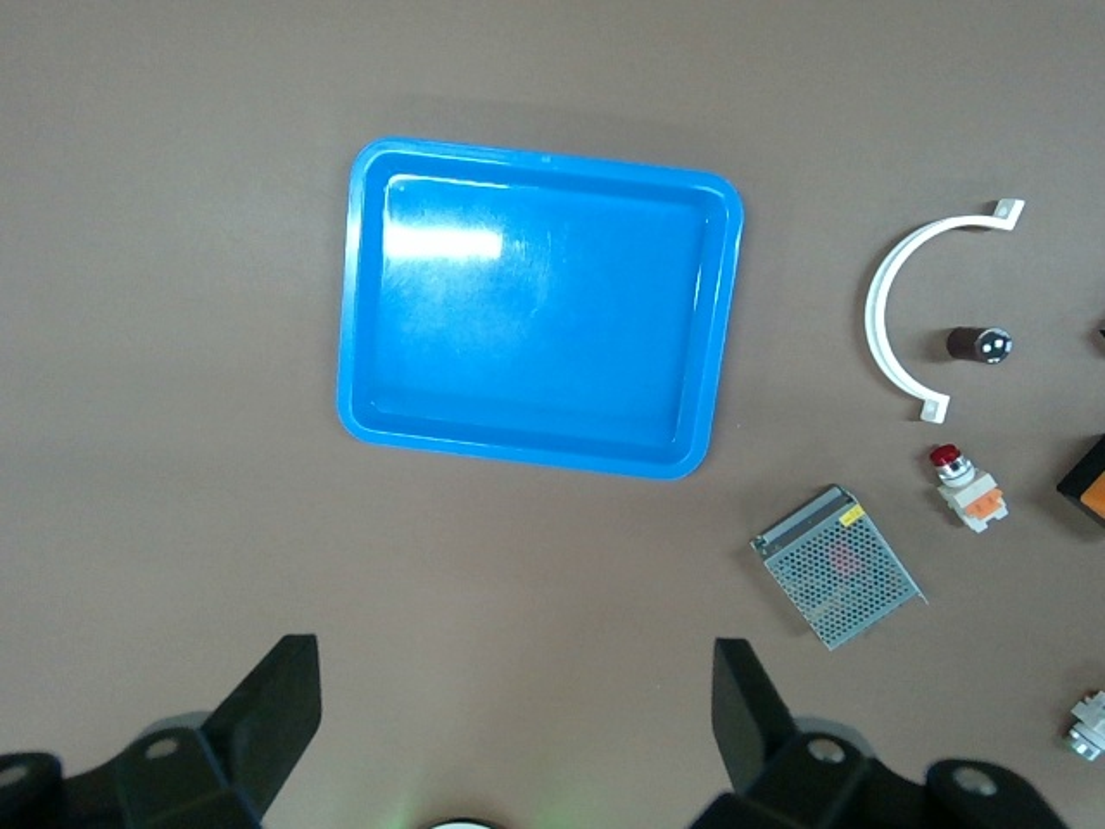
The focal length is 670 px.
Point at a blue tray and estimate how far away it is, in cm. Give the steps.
Position in the image: (536, 303)
Edges: (343, 285), (725, 330)
Size in the image = √((725 − 343)² + (330 − 285)²) = 385 px
Real size ≈ 33.3 cm
Distance = focal length × real size ÷ size in the image = 670 × 33.3 ÷ 385 = 58.0 cm
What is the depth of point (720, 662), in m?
0.143
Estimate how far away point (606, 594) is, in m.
0.651
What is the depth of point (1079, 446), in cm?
61.1
